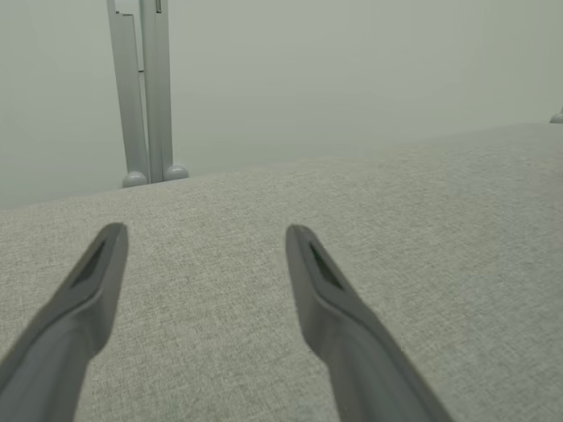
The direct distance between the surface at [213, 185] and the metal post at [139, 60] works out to 31.8 centimeters.
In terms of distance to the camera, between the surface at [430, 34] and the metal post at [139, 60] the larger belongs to the surface at [430, 34].
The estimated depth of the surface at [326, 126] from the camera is 74.2 centimeters.
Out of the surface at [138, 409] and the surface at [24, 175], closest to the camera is the surface at [138, 409].
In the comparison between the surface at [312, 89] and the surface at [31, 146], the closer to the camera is the surface at [31, 146].
